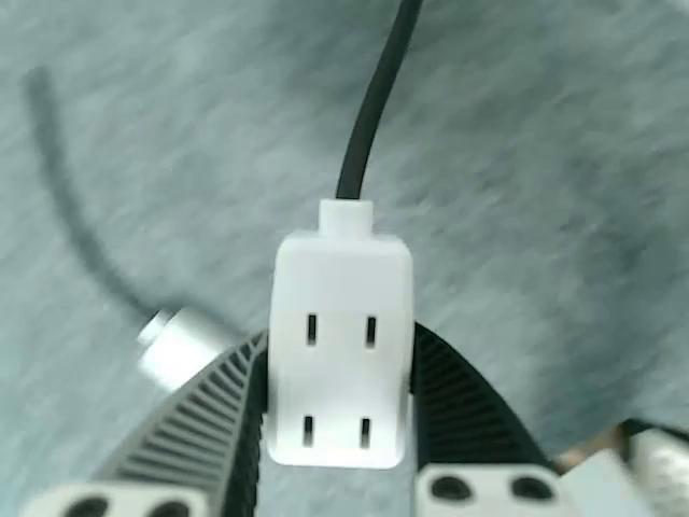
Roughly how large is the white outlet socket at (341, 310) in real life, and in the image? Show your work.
Actual span ≈ 6.1 cm
Edges: (336, 465), (345, 201)
Span in pixels = sqrt((345 - 336)^2 + (465 - 201)^2) = 264 px
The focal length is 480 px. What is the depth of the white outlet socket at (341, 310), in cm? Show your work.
Depth = focal length * actual span / span in pixels = 480 * 6.1 / 264 = 11.1 cm
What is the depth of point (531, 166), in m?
0.207
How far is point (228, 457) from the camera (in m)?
0.083
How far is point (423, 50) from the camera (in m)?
0.196
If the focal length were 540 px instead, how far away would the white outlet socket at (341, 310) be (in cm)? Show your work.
Depth = focal length * actual span / span in pixels = 540 * 6.1 / 264 = 12.5 cm
